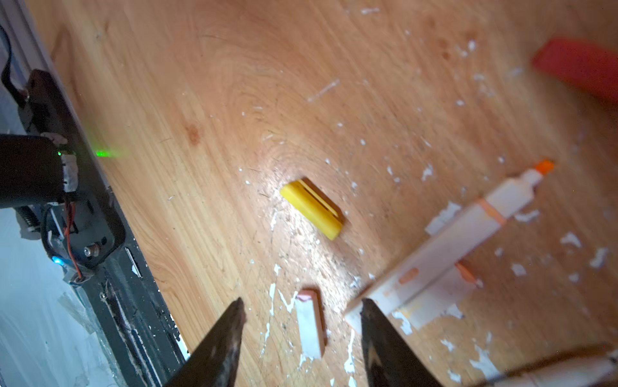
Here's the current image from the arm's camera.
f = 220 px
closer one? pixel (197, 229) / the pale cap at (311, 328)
the pale cap at (311, 328)
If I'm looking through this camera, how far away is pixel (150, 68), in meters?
0.178m
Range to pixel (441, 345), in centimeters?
11.8cm
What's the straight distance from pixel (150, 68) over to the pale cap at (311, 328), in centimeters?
22.2cm
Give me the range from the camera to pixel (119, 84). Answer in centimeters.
19.4cm
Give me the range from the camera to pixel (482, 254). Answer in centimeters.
10.7cm
